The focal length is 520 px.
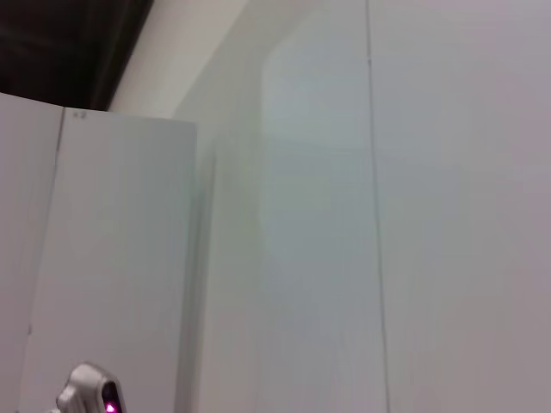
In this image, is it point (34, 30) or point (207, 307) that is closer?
point (207, 307)

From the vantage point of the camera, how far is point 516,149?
49.6 centimetres

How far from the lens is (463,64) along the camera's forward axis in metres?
0.570

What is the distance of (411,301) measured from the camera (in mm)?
591

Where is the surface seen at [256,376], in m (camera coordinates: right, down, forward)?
(-0.043, 0.287, 0.892)

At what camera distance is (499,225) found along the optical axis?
502 mm

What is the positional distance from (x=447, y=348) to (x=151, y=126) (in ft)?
3.431

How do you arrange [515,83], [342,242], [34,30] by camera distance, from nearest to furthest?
[515,83], [342,242], [34,30]

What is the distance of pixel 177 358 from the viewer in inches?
49.59

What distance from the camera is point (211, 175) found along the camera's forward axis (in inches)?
48.42

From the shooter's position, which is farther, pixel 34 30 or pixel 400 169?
pixel 34 30

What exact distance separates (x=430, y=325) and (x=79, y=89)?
11.307ft

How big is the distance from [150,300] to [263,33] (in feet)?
2.259

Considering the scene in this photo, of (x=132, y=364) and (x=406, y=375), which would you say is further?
(x=132, y=364)

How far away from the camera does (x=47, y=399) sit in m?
1.274

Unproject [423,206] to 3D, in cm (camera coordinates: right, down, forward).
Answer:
(16.2, -0.3, 59.6)

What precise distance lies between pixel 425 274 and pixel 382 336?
0.100m

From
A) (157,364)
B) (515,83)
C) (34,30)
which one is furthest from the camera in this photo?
(34,30)

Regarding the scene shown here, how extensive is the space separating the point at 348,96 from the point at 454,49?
0.645 ft

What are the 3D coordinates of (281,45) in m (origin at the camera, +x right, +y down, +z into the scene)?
(0.001, -0.304, 0.975)

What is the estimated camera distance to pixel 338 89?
0.782 m

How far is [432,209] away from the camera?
583 mm

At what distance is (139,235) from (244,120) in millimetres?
449
